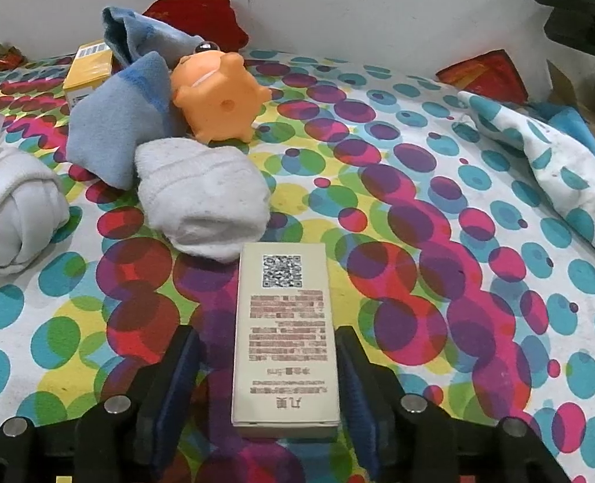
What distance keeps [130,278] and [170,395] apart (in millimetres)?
76

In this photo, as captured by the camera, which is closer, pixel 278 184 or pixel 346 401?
pixel 346 401

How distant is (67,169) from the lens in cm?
18.3

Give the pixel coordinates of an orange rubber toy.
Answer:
(219, 98)

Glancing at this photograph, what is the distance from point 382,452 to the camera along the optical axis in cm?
6.7

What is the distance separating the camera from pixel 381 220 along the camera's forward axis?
17.2 cm

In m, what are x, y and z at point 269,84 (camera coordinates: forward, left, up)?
(0.256, 0.020, 0.121)

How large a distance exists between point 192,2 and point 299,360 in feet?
0.949

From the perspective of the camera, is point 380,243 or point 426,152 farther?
point 426,152

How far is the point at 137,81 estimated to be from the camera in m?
0.146

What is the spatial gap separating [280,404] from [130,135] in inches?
5.28

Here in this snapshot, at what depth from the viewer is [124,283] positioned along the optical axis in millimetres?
138

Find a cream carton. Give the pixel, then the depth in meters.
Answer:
[285, 343], 0.100 meters

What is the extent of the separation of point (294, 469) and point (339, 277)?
3.10 inches

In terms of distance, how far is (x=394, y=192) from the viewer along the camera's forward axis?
186 millimetres

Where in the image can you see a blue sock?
(127, 114)

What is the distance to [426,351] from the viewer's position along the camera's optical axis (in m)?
0.129

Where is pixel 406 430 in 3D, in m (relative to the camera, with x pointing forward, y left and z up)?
(0.072, -0.026, -0.044)

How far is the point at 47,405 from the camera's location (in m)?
0.099

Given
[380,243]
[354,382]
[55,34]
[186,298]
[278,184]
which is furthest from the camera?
[55,34]
